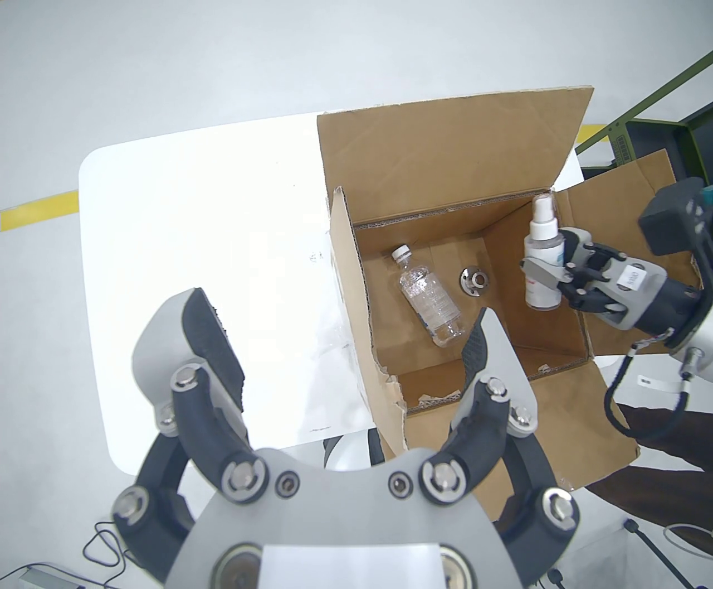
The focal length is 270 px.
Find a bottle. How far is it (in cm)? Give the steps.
Position in the image: (421, 287)
Opposite edges: (397, 248), (454, 339)
Size in pixels = √((454 - 397)² + (339 - 248)²) = 107 px
Real size ≈ 18.1 cm
Distance from the camera = focal length × real size / size in pixels = 270 × 18.1 / 107 = 45.7 cm
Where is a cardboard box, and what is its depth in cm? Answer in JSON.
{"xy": [447, 178], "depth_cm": 30.7}
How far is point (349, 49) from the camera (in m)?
1.192
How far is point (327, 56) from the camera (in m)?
1.180
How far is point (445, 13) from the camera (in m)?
1.252
